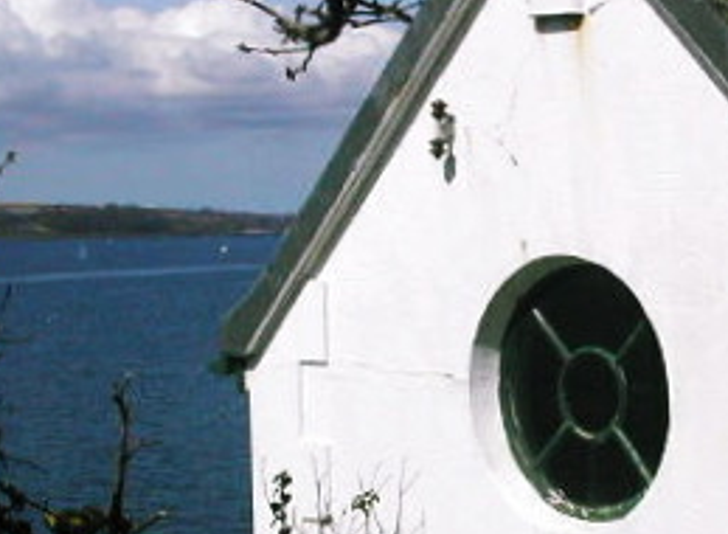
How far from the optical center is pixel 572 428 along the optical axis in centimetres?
1046

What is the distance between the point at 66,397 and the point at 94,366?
10.8 meters

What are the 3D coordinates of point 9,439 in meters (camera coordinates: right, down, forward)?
(-4.99, 2.44, 28.39)

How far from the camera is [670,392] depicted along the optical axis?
9770 mm

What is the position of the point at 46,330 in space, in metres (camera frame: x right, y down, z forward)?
(-11.27, 2.26, 71.56)

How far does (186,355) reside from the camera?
5457 centimetres

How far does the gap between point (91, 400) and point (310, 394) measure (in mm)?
25962

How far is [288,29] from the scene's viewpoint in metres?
8.24

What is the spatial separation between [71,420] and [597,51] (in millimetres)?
23722

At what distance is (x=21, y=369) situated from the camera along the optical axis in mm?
47103

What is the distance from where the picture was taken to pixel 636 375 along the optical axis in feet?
33.3

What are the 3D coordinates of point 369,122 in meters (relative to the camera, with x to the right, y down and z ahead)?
(0.03, -0.81, 11.11)

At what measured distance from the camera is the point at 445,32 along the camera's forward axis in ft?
35.4

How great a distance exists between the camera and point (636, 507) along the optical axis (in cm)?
996

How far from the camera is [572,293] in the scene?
1048 cm

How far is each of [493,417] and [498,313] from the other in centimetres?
59

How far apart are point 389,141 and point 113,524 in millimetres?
5102
